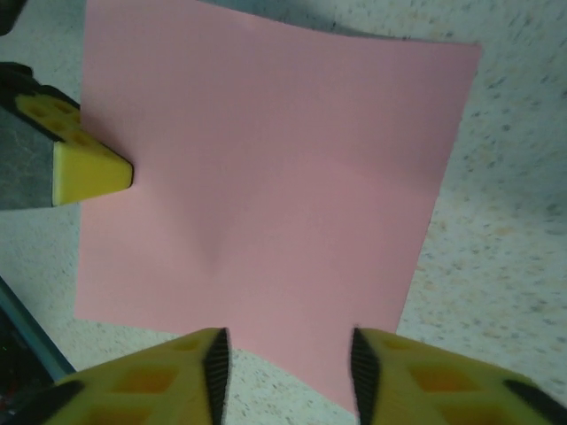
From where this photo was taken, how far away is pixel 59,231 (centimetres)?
39.0 centimetres.
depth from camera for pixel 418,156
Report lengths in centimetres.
17.1 centimetres.
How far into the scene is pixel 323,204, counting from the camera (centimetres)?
20.0 centimetres.
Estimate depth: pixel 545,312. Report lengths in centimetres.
14.2 centimetres.
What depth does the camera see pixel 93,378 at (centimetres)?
6.5 centimetres.
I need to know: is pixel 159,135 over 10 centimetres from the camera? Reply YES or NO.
YES.
